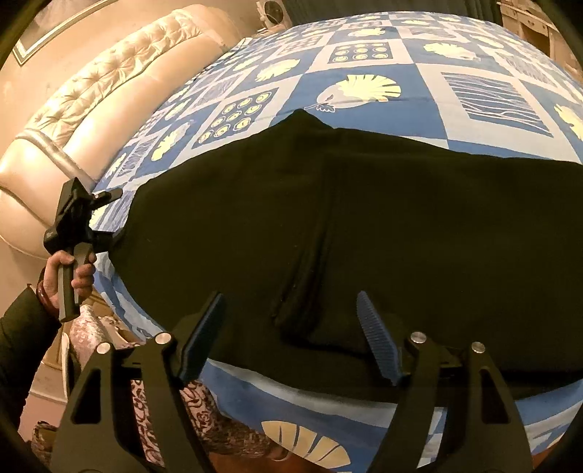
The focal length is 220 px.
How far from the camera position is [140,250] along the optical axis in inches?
9.33

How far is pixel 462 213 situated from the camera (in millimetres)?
125

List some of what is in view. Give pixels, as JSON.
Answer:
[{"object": "padded cream headboard", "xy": [91, 109]}]

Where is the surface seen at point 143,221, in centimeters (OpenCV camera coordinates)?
(-20.5, -2.0, 26.1)

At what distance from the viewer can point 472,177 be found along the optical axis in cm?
13.1

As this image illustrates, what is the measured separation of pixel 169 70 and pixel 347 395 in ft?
4.830

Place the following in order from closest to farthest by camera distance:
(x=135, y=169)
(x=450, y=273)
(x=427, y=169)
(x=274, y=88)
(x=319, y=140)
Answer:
(x=450, y=273) < (x=427, y=169) < (x=319, y=140) < (x=274, y=88) < (x=135, y=169)

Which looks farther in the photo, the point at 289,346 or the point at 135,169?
the point at 135,169

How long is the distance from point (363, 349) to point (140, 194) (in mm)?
362

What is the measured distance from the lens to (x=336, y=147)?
0.638 ft

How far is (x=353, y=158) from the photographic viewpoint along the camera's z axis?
0.570 ft

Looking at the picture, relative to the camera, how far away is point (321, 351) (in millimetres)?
118

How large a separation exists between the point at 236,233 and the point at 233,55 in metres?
1.414

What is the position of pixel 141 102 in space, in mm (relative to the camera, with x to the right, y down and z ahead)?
(-758, -672, 796)

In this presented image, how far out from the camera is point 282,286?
0.483 feet

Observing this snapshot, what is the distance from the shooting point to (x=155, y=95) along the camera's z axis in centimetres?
84.9

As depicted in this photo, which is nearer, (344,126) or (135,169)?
(344,126)

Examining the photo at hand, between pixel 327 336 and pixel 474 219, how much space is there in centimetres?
13.0
